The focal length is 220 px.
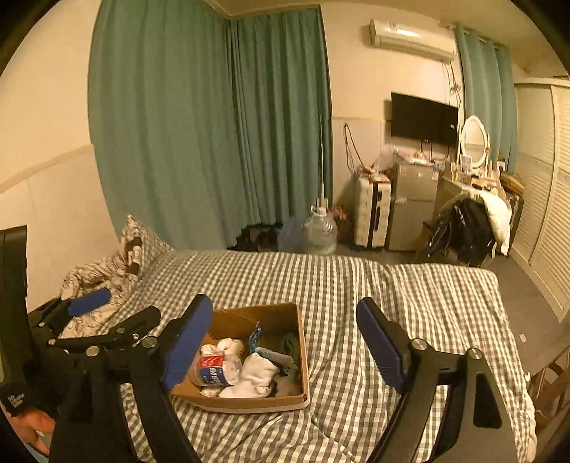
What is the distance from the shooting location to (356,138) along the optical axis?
6.119ft

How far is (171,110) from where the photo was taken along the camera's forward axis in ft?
3.44

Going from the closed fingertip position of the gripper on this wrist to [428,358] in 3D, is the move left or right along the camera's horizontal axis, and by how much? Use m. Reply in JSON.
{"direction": "right", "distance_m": 0.059}

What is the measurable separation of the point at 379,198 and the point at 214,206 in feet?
4.38

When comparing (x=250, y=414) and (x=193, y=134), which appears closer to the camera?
(x=250, y=414)

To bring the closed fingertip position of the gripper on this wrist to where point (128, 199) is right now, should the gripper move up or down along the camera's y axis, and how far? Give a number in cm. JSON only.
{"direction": "up", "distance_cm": 23.0}

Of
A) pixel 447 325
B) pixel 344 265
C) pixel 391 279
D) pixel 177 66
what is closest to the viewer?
pixel 447 325

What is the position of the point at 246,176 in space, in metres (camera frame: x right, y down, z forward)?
(-0.399, -0.660, 2.224)

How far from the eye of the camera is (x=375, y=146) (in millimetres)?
1846

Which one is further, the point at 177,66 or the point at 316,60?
the point at 316,60

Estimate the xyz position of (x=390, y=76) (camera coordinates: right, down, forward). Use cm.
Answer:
(100.3, -153.9, 146.5)

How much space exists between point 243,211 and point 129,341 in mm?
2272

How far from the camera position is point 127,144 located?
0.80 m

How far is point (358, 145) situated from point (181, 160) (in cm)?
157.4

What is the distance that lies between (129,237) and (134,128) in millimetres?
656

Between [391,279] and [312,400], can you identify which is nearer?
[312,400]

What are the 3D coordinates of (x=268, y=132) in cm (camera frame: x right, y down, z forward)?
(-16.4, -107.6, 203.2)

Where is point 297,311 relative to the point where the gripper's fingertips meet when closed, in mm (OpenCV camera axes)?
(22, 94, 253)

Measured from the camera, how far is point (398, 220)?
1.73 m

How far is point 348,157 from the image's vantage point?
6.473 feet

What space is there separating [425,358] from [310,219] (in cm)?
165.9

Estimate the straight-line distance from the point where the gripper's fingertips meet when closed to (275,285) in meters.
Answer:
0.47

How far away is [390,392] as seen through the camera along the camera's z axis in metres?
0.31

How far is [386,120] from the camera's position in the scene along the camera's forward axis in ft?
5.61

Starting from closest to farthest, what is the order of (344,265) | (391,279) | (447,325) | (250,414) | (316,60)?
(250,414) < (447,325) < (391,279) < (344,265) < (316,60)

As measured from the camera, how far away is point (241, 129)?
1.99m

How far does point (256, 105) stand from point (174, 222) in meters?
1.47
